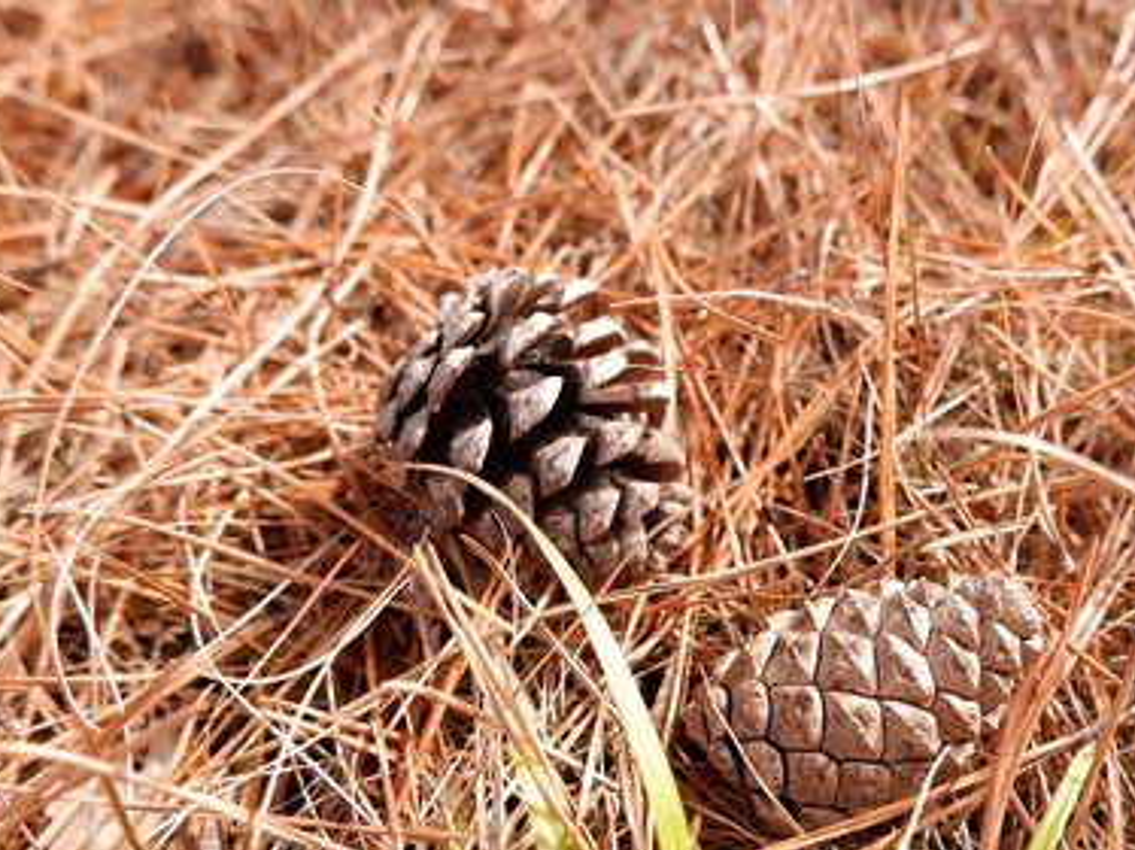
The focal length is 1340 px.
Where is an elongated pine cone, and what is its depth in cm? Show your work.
Pixel: (863, 696)
Opposite edges: (714, 766), (1039, 614)
Apparent size = sqrt((1039 - 714)**2 + (766 - 614)**2) = 359 px
True size ~ 5.1 cm
Distance = focal length * true size / apparent size = 1340 * 5.1 / 359 = 19.0 cm
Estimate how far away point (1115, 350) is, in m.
0.247
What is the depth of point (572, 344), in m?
0.208
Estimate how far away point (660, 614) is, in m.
0.213
